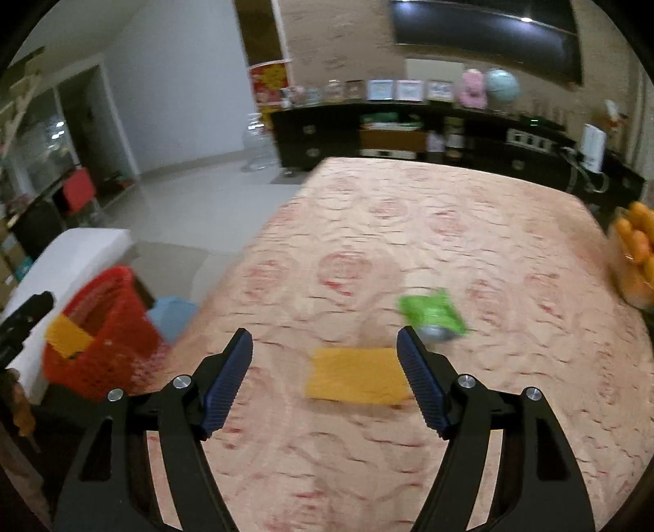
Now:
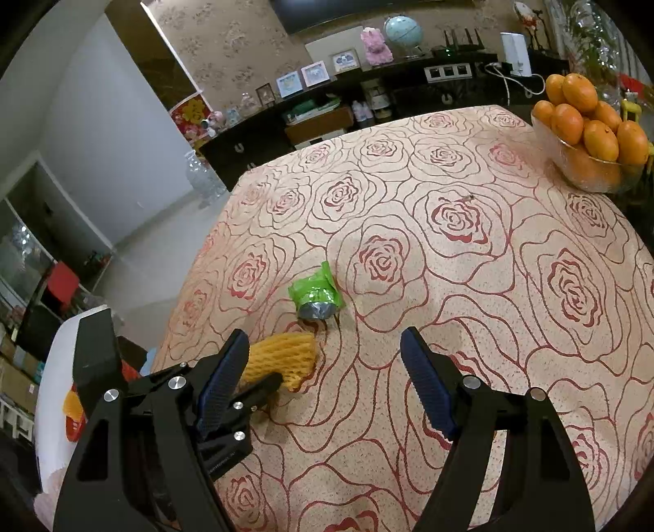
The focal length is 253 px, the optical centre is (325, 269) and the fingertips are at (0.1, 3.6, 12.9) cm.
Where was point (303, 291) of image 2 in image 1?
[425, 310]
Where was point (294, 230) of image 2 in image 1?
[398, 241]
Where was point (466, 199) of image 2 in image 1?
[550, 276]
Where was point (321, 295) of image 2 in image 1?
[443, 320]
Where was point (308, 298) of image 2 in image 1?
[430, 319]
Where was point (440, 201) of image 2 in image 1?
[532, 269]
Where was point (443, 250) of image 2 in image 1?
[533, 313]
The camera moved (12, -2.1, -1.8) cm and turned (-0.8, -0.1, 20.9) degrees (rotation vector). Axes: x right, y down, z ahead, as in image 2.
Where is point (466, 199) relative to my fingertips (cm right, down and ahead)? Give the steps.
In image 1: (550, 276)
Lens distortion: too large to triangulate
Depth by eye ≈ 24.8 cm
Right of the camera ≈ 16.1 cm
Down from the camera ≈ -8.0 cm
Offset = (right, down, depth) - fingertips = (16.1, -8.0, 24.8) - (0.1, 3.6, 12.9) = (16.0, -11.6, 11.9) cm
Would the fingertips close on that exact spot? no
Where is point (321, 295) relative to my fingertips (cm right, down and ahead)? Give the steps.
In image 1: (443, 320)
Lens distortion: too large to triangulate
Depth by eye ≈ 21.8 cm
Right of the camera = (x - centre x) * depth / focal length = (321 - 325) * 21.8 / 253 = -0.3 cm
Down from the camera = (y - centre y) * depth / focal length = (295 - 269) * 21.8 / 253 = 2.2 cm
Offset = (right, down, depth) - fingertips = (-0.3, 2.2, 21.8) - (0.1, 3.6, 12.9) = (-0.4, -1.4, 8.9) cm
Would the fingertips close on that exact spot? no
